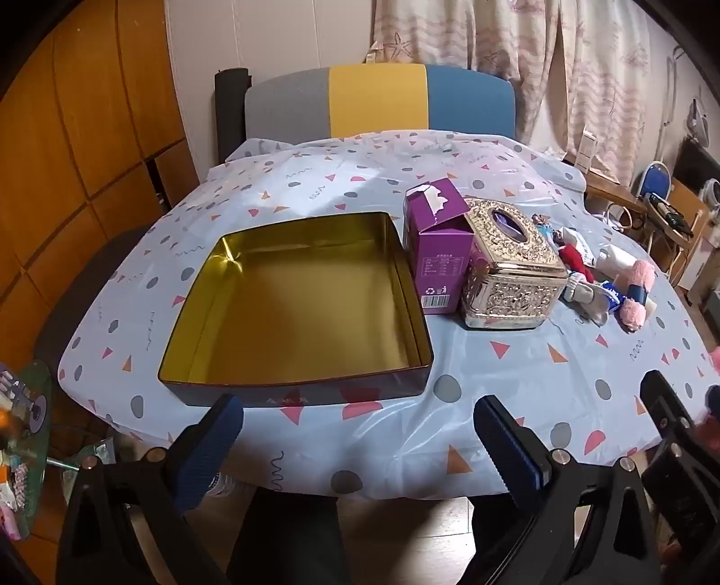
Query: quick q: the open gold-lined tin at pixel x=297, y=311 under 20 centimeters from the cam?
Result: no
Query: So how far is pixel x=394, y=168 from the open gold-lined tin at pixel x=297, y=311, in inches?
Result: 22.5
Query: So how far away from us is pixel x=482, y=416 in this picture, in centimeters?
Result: 10.0
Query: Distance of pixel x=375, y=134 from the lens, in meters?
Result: 0.888
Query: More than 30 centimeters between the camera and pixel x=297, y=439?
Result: no
